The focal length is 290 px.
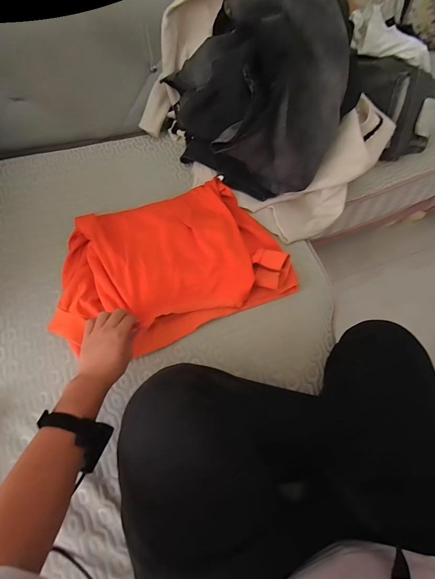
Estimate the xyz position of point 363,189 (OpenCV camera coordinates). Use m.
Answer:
(0.390, -0.266, 0.790)

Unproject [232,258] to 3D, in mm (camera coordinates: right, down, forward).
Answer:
(31, -62, 601)

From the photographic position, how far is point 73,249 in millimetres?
623

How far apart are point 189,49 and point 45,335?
29.67 inches

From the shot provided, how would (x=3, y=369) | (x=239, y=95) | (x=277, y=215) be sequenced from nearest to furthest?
(x=3, y=369), (x=239, y=95), (x=277, y=215)

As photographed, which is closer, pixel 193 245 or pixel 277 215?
pixel 193 245

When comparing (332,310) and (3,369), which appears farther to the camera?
(332,310)

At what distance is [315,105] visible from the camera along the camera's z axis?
0.570m

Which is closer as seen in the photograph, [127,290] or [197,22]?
[127,290]

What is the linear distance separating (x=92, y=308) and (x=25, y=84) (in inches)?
24.21

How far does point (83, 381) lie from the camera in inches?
16.25

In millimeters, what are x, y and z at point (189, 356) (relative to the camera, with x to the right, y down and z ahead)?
(-53, 129, 547)

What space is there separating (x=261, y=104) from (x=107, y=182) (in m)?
0.427

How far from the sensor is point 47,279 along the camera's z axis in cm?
60.5

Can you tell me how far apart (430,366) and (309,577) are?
0.373m

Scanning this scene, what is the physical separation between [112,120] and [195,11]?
333 mm

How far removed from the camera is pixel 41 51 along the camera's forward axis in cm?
69.5

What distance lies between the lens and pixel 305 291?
1.978ft

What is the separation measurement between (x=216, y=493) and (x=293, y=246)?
19.69 inches

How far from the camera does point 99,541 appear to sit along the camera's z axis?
410mm

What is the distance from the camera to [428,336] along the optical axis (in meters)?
1.221

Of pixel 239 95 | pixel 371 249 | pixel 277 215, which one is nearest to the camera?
pixel 239 95

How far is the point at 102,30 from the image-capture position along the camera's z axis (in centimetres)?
70.7
